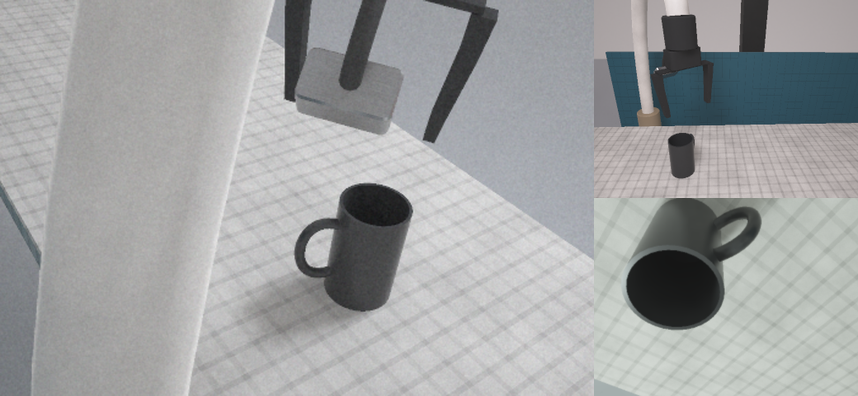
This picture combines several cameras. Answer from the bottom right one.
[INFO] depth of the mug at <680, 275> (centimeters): 25
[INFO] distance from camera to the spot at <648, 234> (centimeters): 18
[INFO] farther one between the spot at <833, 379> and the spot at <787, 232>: spot at <833, 379>
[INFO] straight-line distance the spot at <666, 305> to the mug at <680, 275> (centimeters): 5
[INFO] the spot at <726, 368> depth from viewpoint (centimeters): 37
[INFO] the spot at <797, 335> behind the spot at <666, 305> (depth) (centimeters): 13
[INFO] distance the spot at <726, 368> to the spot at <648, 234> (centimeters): 25
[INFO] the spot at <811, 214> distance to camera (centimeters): 25
